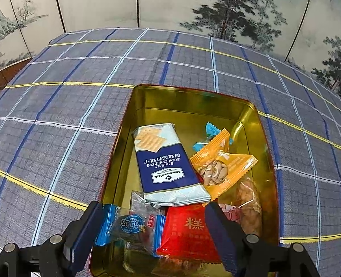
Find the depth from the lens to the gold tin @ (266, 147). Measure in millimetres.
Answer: 193 millimetres.
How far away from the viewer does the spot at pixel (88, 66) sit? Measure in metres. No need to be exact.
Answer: 0.35 metres.
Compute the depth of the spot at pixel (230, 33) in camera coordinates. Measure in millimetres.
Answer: 845 millimetres.
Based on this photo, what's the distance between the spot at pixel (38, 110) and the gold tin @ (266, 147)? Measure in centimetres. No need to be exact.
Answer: 38 centimetres.
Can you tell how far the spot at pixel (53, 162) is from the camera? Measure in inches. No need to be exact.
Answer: 8 inches.
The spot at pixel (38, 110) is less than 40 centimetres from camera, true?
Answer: Yes.
